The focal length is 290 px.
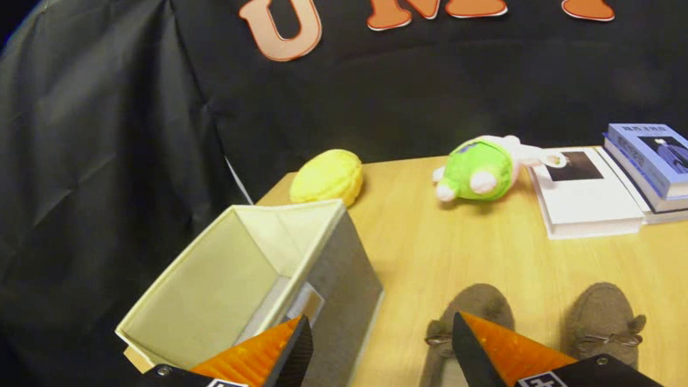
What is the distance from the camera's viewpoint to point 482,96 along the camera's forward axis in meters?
0.621

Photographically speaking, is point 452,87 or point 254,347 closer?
point 254,347

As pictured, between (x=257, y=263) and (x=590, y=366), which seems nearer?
(x=590, y=366)

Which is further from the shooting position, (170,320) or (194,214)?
(194,214)

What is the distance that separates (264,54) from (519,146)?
0.809 meters

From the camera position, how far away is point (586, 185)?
14.15 inches

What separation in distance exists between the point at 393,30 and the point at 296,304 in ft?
2.394

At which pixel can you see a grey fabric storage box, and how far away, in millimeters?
[335,285], 259 millimeters

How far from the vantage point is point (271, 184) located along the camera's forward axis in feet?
3.600

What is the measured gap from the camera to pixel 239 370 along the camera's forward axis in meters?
0.084

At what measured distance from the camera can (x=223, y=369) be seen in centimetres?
8.3

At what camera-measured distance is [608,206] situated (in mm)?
296

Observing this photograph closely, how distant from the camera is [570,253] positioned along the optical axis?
0.973 ft

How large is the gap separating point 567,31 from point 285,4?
0.795m

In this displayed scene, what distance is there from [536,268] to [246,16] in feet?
3.585

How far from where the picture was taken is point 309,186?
0.571 m

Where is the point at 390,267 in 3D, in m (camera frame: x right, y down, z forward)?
(0.068, 0.127, 0.412)

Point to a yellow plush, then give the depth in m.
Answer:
(327, 178), 0.571 m

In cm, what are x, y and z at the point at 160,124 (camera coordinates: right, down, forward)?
(-68.9, -29.0, 87.9)
